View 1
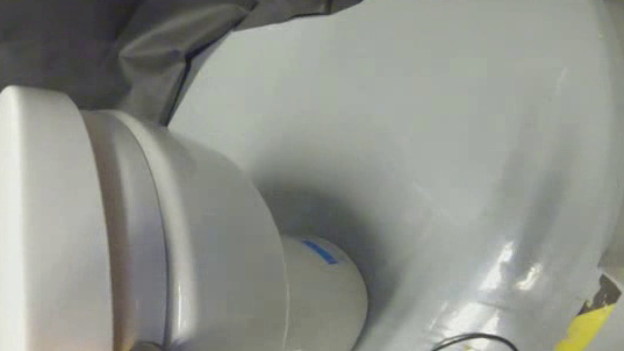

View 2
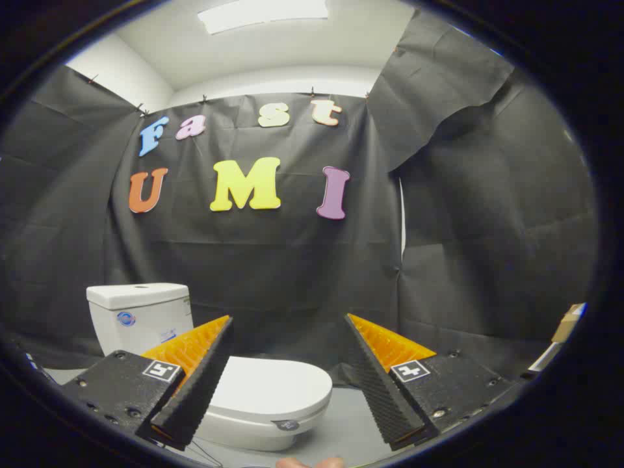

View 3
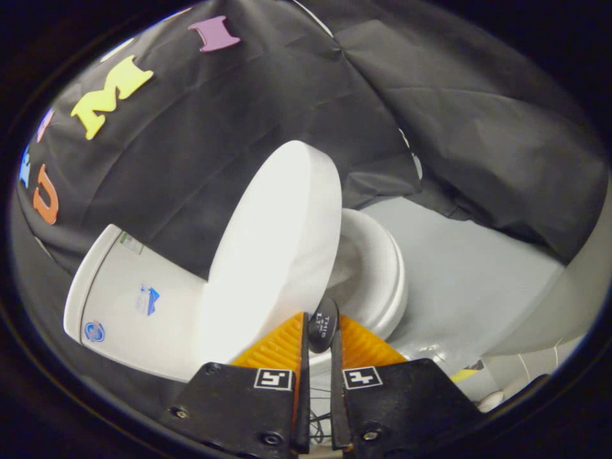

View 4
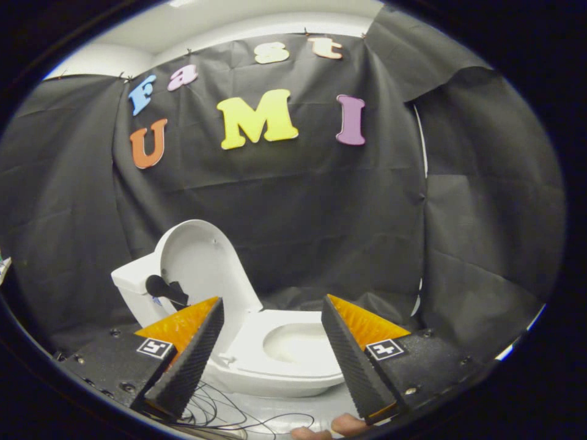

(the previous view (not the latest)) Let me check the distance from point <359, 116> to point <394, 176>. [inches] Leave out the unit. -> 12.4
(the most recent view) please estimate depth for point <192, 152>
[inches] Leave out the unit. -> 32.9
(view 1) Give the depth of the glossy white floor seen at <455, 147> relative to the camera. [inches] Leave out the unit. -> 12.2
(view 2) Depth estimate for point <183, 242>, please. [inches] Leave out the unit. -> 37.6
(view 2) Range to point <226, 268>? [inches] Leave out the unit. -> 38.2
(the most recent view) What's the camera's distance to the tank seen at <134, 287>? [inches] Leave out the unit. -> 9.8
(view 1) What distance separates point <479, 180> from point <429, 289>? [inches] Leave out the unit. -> 4.2
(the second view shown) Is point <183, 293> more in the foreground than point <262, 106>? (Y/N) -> Y
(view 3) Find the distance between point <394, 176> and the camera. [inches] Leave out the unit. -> 30.1
